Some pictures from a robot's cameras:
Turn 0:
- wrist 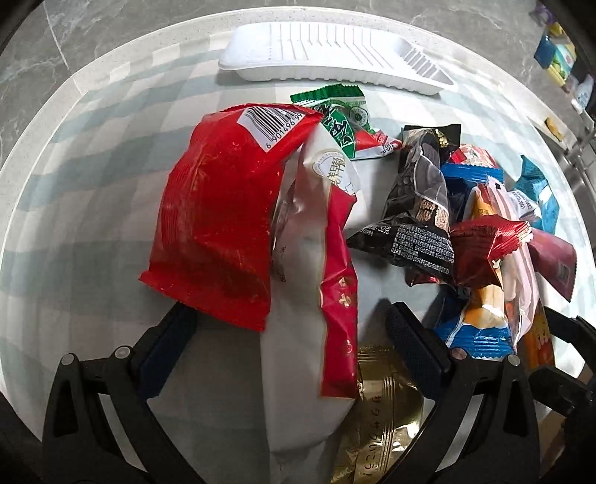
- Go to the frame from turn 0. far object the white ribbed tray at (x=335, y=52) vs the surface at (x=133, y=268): The white ribbed tray at (x=335, y=52).
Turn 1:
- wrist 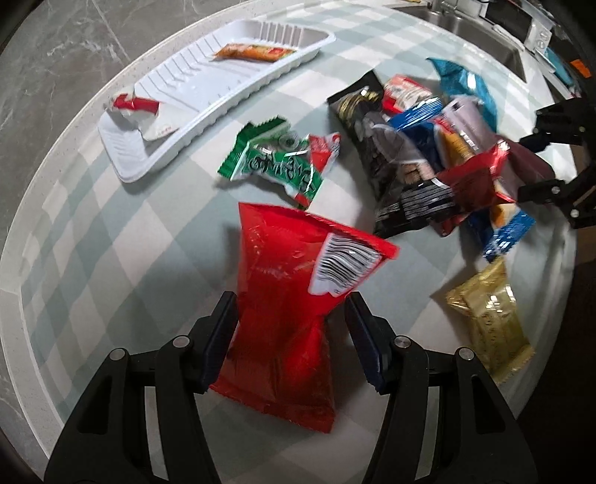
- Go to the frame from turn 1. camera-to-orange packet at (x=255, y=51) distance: 23 centimeters.
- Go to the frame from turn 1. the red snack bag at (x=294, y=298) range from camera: 10 centimeters.
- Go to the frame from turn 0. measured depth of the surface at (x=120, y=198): 17 centimeters.
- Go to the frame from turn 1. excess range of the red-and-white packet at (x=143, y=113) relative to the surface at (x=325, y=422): 11 centimeters.
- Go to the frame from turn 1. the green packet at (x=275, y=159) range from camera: 16 centimeters.
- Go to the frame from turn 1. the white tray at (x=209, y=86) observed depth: 22 centimeters.
